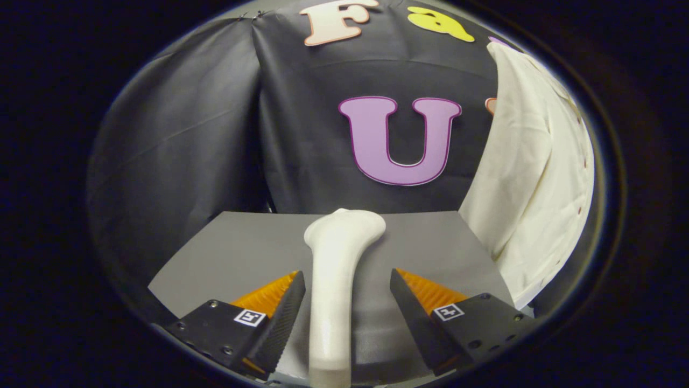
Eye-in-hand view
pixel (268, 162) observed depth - 0.444 meters
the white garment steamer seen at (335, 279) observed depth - 0.135 meters
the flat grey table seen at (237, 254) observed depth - 0.214 meters
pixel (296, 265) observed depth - 0.198 meters
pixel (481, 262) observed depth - 0.168 meters
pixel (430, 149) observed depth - 0.433 meters
